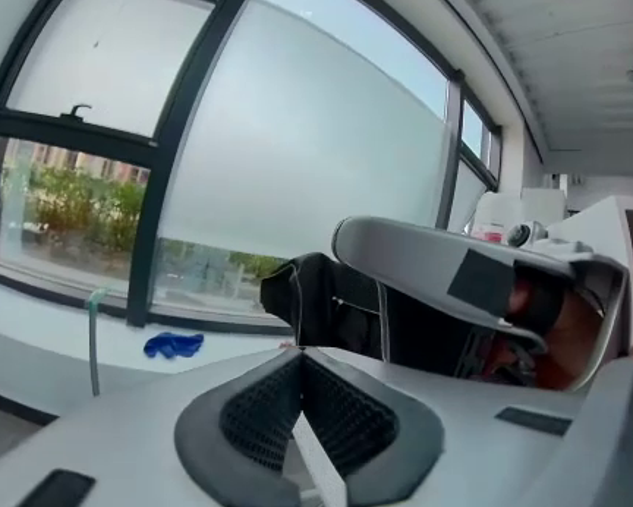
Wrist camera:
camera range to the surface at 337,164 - 1092mm
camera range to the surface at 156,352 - 616mm
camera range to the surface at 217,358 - 734mm
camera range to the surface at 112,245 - 705mm
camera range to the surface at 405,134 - 1281mm
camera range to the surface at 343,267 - 614mm
